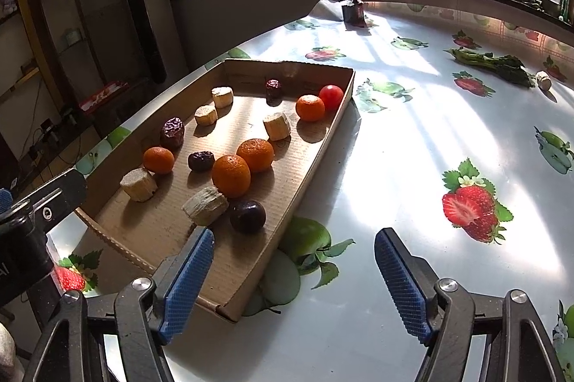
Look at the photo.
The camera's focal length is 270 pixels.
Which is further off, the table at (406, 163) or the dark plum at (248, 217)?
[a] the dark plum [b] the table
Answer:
b
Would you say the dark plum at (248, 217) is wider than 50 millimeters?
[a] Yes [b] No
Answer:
b
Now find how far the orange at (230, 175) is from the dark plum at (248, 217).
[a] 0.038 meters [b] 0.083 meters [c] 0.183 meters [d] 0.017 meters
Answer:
a
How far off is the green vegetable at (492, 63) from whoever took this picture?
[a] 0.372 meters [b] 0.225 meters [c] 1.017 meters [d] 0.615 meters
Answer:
a
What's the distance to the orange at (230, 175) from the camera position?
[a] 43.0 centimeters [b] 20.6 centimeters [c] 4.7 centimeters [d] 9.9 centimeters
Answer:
b
